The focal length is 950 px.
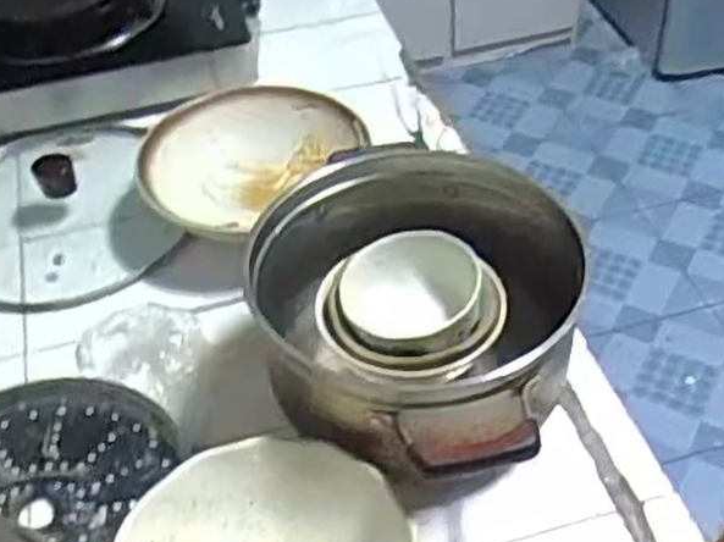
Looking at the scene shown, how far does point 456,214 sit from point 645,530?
11.91 inches

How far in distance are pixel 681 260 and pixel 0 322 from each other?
1367 mm

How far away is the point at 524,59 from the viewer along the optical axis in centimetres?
234.9

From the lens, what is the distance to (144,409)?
75.2 cm

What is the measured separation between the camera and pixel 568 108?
2171 mm

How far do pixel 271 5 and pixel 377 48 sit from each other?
14.2 centimetres

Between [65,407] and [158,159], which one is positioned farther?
[158,159]

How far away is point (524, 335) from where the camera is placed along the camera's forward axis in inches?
35.96

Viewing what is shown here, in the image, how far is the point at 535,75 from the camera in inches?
90.55

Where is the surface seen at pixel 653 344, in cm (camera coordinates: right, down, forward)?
(52.1, 13.2, 167.0)

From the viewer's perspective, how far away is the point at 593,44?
7.993 feet

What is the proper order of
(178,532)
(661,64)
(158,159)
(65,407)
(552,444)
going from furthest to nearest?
(661,64) → (158,159) → (65,407) → (552,444) → (178,532)

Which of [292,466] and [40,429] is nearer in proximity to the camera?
[292,466]

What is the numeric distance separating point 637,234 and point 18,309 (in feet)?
4.436

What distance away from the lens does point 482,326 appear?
0.702m

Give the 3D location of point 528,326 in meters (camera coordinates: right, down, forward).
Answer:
(0.160, 0.054, 0.908)

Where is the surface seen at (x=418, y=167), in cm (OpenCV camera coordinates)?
(4.6, -8.4, 78.0)

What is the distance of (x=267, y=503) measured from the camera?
633 millimetres

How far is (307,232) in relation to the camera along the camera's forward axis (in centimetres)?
78.2

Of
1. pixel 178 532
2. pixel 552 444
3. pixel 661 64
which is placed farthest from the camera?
pixel 661 64

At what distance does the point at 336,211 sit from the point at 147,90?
0.387m

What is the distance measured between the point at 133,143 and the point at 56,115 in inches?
4.14

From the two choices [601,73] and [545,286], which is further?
[601,73]
